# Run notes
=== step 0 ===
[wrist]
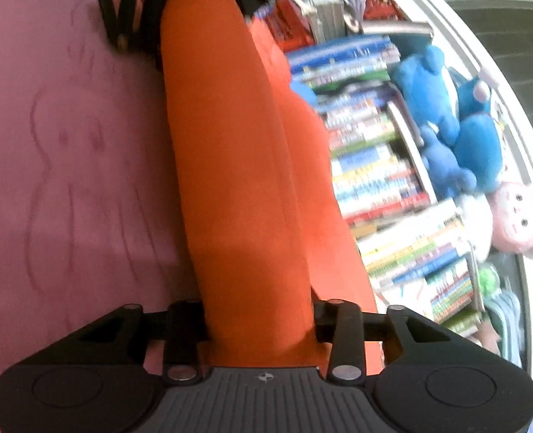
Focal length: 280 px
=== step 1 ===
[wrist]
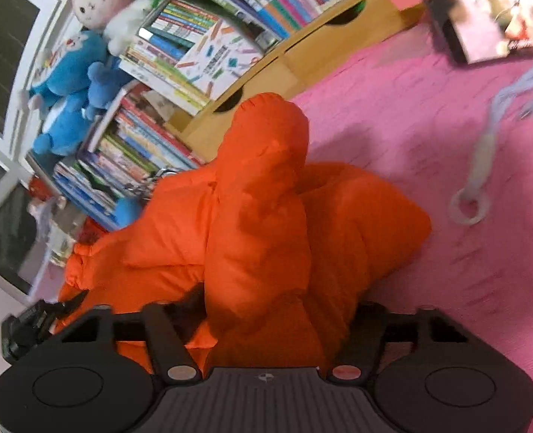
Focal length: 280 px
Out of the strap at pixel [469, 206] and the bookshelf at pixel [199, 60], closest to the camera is the strap.
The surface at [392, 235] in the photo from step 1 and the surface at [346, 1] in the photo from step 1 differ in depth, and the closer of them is the surface at [392, 235] in the photo from step 1.
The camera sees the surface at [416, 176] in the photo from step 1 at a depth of 163 mm.
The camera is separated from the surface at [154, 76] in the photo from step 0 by 166 mm.
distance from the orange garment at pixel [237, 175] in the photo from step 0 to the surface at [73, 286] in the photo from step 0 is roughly 73 mm
